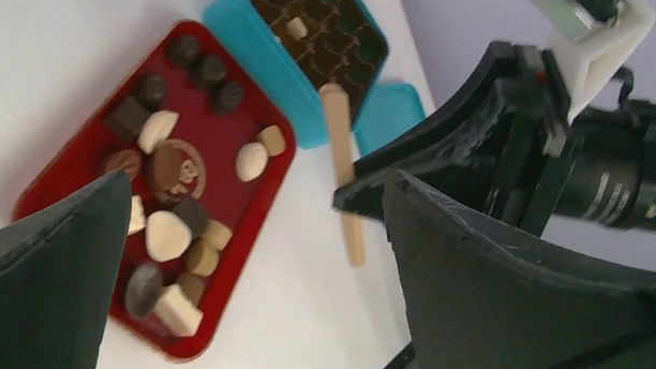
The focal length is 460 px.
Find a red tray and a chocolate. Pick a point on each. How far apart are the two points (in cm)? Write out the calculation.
Red tray: pixel (212, 134), depth ≈ 40.5 cm
Chocolate: pixel (149, 90), depth ≈ 35.1 cm
Gap in the image plane ≈ 5.5 cm
Depth gap = 40.5 - 35.1 = 5.4 cm
Straight-line distance = √(gap in the image plane² + depth gap²) = √(5.5² + 5.4²) = 7.7 cm
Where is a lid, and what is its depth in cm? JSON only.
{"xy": [392, 113], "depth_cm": 64.1}
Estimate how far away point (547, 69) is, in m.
0.210
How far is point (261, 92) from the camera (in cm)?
43.7
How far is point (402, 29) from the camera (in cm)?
74.2
